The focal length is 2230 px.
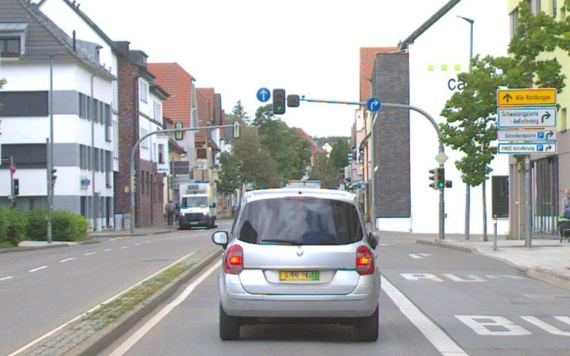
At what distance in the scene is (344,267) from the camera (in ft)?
72.2

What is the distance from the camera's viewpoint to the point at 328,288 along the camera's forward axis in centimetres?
2196

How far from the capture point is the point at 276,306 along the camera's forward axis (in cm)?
2197

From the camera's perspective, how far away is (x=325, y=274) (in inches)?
862

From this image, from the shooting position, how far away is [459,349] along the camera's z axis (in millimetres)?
21905

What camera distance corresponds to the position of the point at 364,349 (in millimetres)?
21528

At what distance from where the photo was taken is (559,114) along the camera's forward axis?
195 feet
